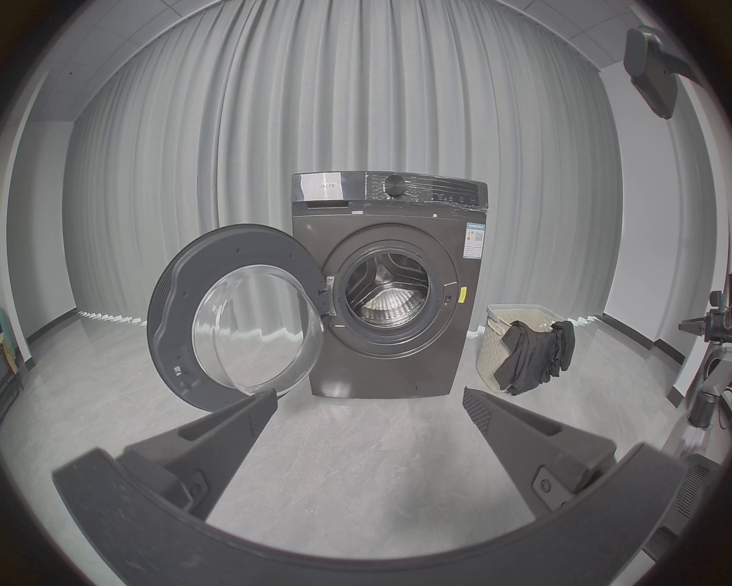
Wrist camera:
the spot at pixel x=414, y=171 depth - 0.975 m
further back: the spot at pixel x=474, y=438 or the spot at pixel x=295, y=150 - The spot at pixel x=295, y=150
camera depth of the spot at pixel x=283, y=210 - 1.006 m
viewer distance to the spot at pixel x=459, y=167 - 0.943 m
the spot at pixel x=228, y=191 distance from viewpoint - 0.943 m
